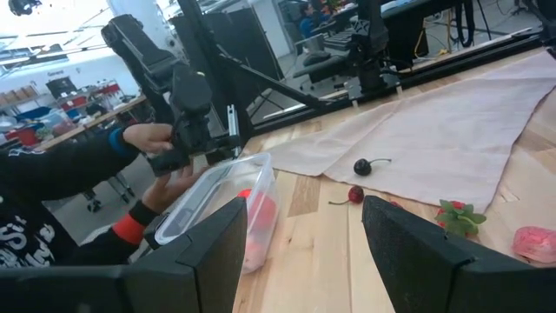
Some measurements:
In this image, the depth of the spot at (x=493, y=34) is roughly 137.9 inches.
The front-to-back separation from the spot at (x=385, y=166) back to the spot at (x=390, y=18) is 26.3 inches.
Looking through the camera, the spot at (x=399, y=180) is about 15.1 inches away.
The range offset of the spot at (x=265, y=83) beyond the spot at (x=341, y=177) is 11.5 inches.
Straight-line distance, the spot at (x=272, y=39) to the spot at (x=265, y=83): 157.8 inches.
Measured from the camera, the spot at (x=272, y=39) is 172.7 inches away.
A string stretched from the spot at (x=341, y=177) to the spot at (x=390, y=18) would measure 36.5 inches.
